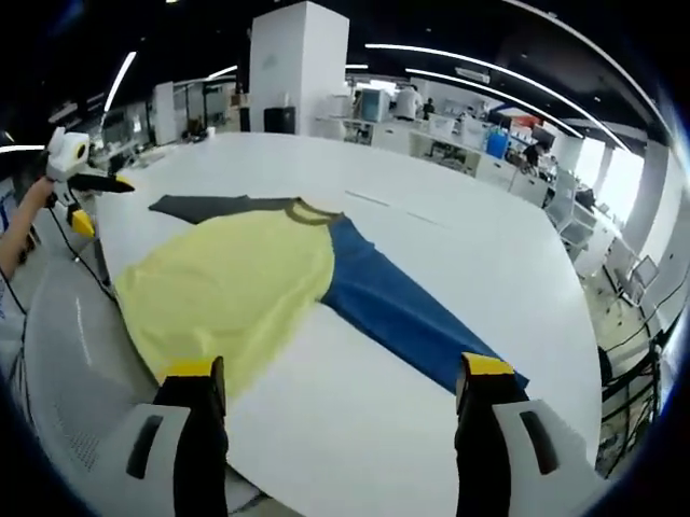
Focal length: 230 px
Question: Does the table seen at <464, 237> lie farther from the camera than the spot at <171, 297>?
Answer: Yes

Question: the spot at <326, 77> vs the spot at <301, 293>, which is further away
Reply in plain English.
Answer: That's the spot at <326, 77>.

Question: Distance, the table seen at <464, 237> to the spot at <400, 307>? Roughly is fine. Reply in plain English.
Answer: 283 millimeters

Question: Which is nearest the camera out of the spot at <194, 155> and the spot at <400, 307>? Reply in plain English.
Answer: The spot at <400, 307> is nearer the lens.

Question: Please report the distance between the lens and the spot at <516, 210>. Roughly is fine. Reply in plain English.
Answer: Roughly 651 millimeters from the viewpoint.

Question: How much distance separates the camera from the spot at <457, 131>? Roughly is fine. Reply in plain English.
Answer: The depth is 1910 millimeters.

